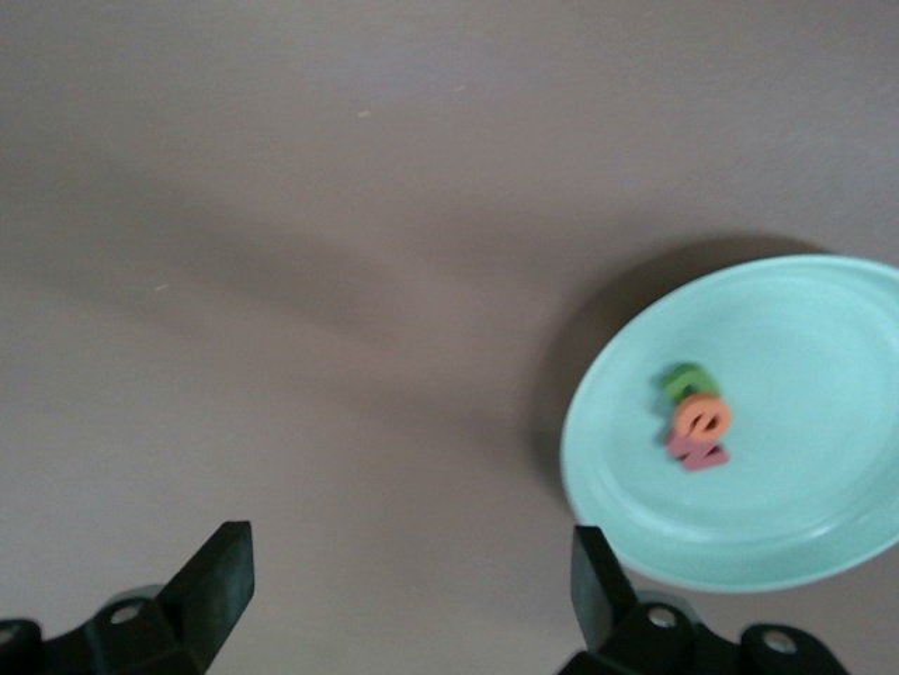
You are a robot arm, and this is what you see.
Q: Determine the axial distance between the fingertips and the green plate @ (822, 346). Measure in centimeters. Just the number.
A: 10.5
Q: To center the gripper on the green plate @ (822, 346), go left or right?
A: right
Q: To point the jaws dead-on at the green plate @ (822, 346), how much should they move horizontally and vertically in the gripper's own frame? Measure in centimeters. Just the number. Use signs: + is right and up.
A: 19.4, 4.4
